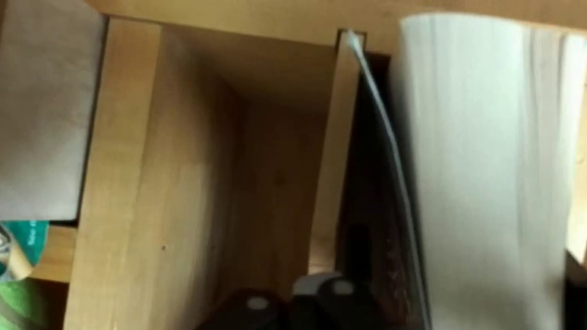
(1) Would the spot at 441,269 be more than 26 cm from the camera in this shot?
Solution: No.
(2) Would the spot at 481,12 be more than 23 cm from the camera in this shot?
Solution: Yes.
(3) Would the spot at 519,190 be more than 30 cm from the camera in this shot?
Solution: No.
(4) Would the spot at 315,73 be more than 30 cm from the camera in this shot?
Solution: No.
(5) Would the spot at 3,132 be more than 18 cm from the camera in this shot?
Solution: No.
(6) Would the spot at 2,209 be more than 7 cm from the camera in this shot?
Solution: Yes.
